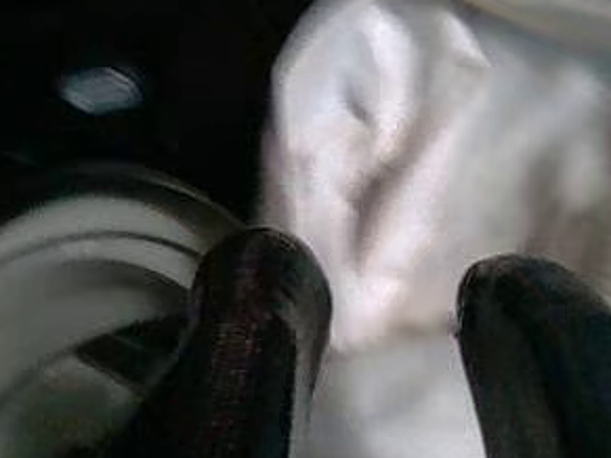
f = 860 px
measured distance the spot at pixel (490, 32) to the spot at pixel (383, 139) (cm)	4.1
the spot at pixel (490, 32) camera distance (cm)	22.9
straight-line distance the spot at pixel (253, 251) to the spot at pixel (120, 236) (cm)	34.2
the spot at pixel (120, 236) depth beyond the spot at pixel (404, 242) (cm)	21.5
